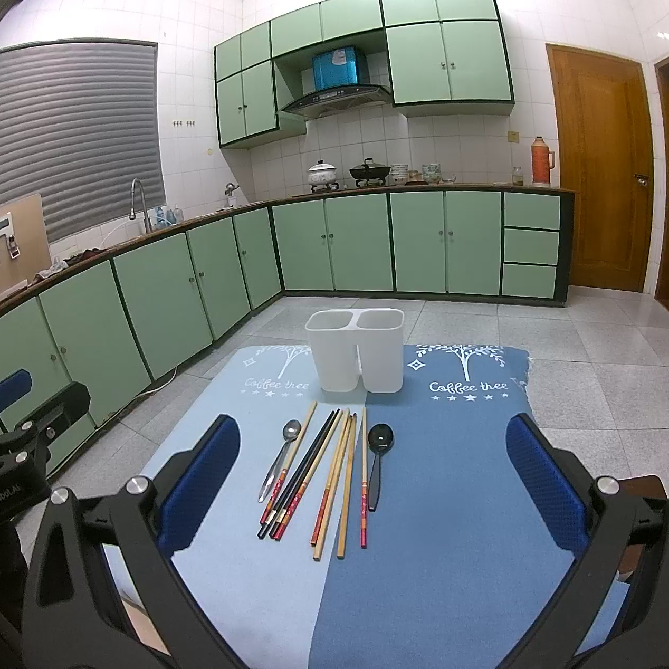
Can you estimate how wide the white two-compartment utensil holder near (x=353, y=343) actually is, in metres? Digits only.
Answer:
0.143
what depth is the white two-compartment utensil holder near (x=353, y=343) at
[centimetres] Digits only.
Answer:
49.7
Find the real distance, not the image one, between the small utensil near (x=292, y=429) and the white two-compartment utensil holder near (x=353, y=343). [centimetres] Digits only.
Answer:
16.2
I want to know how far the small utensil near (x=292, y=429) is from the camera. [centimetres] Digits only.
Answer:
45.7
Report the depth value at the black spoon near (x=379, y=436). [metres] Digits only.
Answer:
0.426
